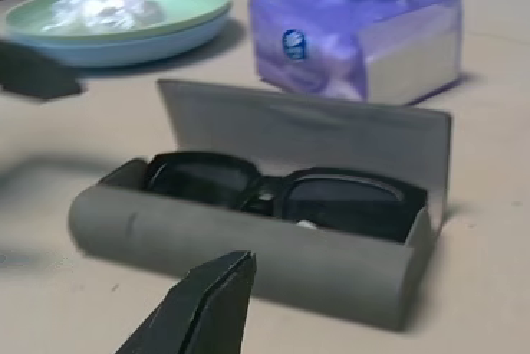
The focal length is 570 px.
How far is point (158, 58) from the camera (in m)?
0.453
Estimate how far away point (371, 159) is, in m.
0.271
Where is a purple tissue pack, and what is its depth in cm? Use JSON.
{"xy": [332, 38], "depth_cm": 34.9}
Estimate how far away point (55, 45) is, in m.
0.423
